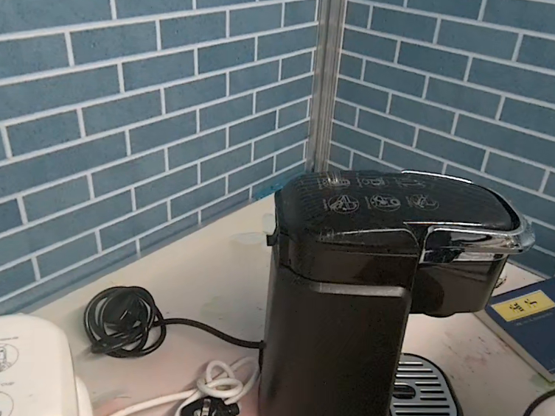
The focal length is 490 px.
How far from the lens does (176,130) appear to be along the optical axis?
73.3 cm

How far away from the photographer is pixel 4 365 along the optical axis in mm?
236

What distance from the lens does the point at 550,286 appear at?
69.6cm

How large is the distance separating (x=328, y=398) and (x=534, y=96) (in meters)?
0.54

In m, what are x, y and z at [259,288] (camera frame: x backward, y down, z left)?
(-0.666, 0.106, 0.025)

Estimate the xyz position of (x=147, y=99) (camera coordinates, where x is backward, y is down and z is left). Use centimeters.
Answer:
(-67.6, -13.5, 17.7)

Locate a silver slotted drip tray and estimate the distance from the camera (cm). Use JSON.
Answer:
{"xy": [424, 405], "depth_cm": 48.7}

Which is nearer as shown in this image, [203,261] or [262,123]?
[203,261]

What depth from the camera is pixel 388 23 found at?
836mm

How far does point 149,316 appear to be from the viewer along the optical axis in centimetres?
56.1

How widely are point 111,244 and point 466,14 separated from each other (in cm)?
61.2

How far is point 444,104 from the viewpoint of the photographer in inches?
32.18

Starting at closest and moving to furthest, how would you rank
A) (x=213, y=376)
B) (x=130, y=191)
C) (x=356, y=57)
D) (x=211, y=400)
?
(x=211, y=400) < (x=213, y=376) < (x=130, y=191) < (x=356, y=57)

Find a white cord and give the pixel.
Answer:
[228, 390]

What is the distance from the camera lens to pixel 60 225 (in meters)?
0.64

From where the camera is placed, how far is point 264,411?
46.4 cm

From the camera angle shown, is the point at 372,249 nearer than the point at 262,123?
Yes

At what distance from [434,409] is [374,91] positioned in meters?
0.56

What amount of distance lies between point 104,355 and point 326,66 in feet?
2.01
